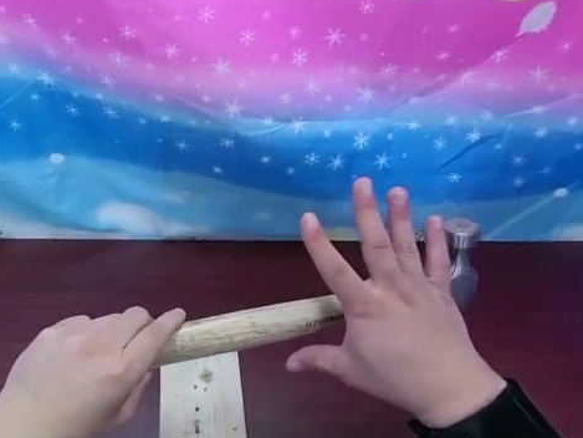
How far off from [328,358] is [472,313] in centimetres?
48.6

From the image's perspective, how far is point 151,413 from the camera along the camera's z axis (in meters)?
0.543

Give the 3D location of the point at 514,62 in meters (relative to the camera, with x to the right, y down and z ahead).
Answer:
(0.230, -0.181, 0.641)

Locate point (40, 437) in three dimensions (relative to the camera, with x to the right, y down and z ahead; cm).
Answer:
(-15.1, 14.7, 34.0)

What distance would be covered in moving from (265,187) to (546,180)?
0.342 meters

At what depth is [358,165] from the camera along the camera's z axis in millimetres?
672

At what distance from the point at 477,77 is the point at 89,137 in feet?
1.424

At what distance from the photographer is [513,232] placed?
83.7 cm

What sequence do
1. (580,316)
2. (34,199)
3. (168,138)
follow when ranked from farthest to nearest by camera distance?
1. (580,316)
2. (34,199)
3. (168,138)

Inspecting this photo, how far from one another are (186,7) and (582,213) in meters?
0.604

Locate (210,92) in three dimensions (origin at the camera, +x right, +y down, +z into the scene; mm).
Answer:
(-80, -137, 572)

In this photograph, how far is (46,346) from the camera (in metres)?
0.377

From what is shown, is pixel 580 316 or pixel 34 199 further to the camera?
pixel 580 316

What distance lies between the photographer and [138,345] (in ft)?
1.245

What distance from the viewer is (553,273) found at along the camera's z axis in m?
0.902

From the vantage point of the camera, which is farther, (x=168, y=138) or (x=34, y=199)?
(x=34, y=199)

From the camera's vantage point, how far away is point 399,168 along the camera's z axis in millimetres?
689

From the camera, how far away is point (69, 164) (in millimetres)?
687

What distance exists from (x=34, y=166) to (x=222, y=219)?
0.241 metres

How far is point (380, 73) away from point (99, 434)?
0.466 metres

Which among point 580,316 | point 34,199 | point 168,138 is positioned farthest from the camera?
point 580,316

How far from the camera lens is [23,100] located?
626 mm
